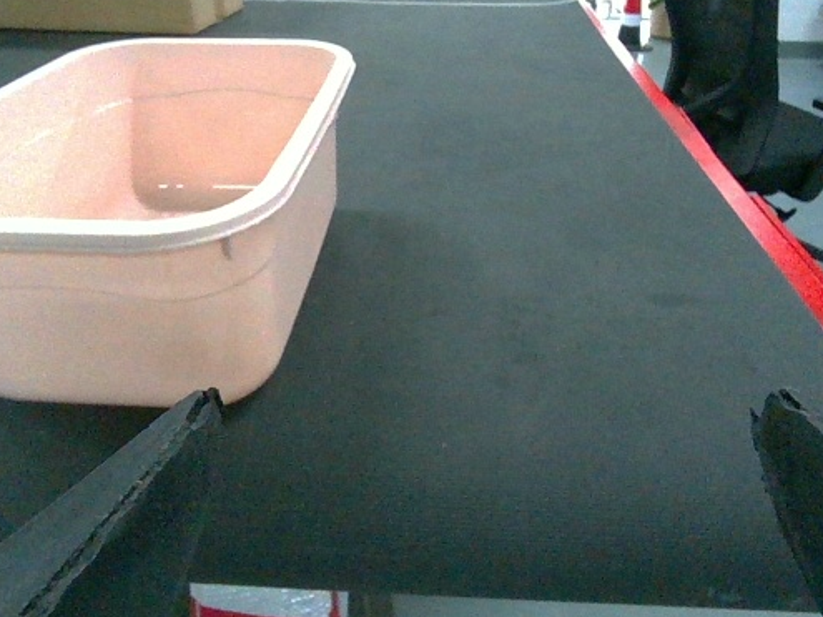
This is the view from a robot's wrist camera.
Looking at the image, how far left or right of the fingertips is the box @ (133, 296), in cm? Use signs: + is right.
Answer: -15.8
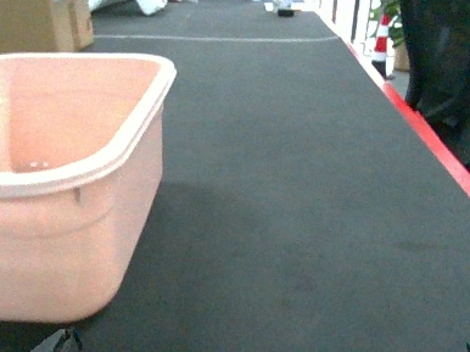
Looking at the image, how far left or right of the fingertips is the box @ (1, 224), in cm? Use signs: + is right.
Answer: -16.0
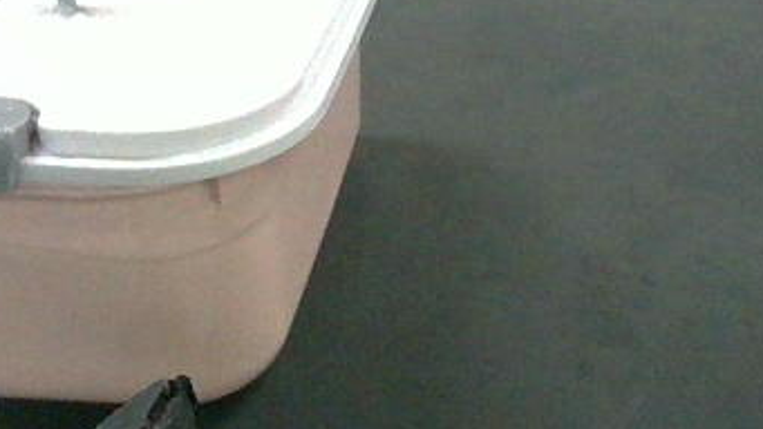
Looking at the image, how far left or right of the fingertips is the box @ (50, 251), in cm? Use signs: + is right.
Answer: -16.7
